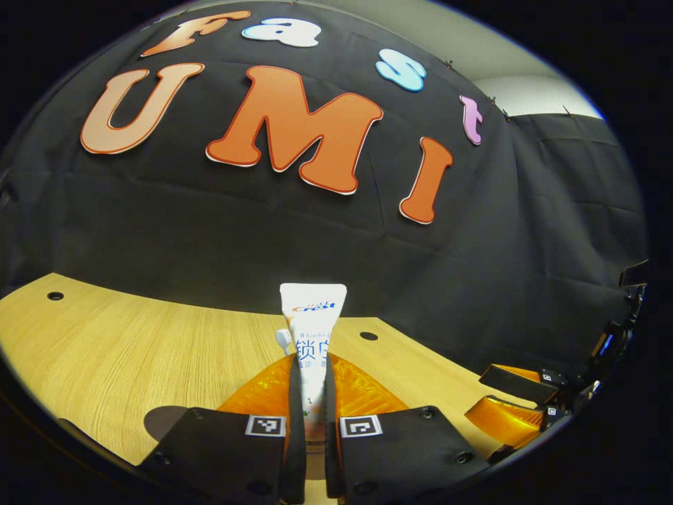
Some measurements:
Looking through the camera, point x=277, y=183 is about 47 centimetres away.
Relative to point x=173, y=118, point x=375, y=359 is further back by 18 centimetres.
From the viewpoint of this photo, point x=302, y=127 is 44 centimetres away.
